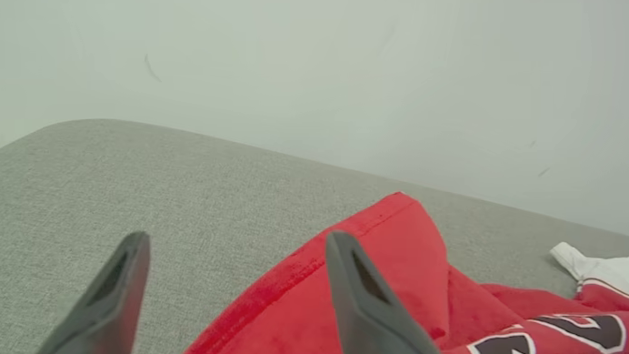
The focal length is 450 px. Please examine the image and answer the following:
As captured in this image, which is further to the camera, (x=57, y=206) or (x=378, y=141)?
(x=378, y=141)

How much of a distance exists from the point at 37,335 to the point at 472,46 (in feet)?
1.84

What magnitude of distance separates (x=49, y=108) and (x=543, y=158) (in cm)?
69.4

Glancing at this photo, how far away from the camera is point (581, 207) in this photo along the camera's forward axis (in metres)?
0.67

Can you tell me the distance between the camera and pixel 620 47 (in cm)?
59.0

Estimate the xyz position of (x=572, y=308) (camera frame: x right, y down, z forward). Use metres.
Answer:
(0.151, 0.078, 0.285)

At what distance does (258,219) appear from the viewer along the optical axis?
0.32 meters

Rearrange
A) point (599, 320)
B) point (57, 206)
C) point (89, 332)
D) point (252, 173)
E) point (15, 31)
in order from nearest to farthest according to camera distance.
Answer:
1. point (89, 332)
2. point (599, 320)
3. point (57, 206)
4. point (252, 173)
5. point (15, 31)

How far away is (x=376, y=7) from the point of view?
56.9 cm

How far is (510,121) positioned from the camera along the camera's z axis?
624 millimetres

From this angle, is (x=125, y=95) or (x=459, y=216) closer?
(x=459, y=216)

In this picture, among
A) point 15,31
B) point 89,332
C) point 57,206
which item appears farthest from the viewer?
point 15,31

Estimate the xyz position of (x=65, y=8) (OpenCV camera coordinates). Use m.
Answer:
(-0.332, -0.230, 0.562)

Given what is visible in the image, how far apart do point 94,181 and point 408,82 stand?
1.374ft

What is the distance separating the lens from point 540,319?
21.9cm

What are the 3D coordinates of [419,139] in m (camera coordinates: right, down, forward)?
(0.138, -0.049, 0.632)

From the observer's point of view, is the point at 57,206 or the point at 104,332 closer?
the point at 104,332

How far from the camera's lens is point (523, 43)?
0.59 metres

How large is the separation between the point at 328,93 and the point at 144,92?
25.6 cm

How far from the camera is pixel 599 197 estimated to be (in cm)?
66.6

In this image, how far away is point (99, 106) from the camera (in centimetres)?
61.1

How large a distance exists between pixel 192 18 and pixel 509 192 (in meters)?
0.49
